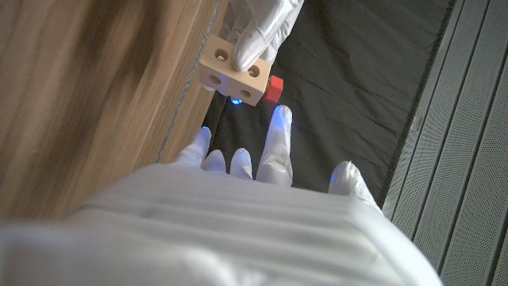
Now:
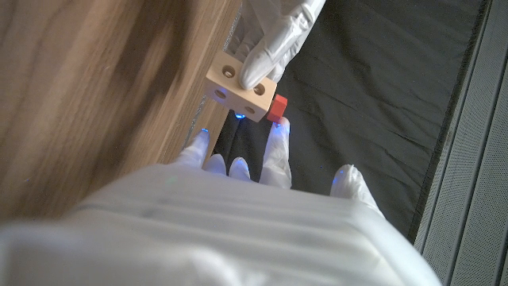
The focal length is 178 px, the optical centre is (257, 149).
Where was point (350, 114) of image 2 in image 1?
[329, 99]
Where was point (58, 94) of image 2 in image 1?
[57, 75]
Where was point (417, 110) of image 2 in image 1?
[388, 96]
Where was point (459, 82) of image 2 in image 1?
[427, 71]
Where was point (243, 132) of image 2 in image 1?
[228, 114]
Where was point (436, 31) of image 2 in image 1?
[410, 22]
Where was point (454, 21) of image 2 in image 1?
[426, 13]
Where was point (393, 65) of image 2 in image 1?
[370, 53]
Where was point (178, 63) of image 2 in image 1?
[163, 47]
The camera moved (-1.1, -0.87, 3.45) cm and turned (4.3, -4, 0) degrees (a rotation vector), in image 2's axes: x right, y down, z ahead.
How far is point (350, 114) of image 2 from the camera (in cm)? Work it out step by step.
In image 1: (329, 99)
Lens distortion: small
Without the rotation = (329, 99) rotated by (-4.3, 4, 0) degrees = (342, 112)
Parallax in x = 342 − 350 = -8 px, too small to triangulate
Estimated depth ≈ 67.4 cm
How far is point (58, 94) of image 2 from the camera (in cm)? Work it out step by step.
In image 1: (57, 75)
Lens distortion: small, but non-square pixels can throw off triangulation
Estimated depth ≈ 13.3 cm
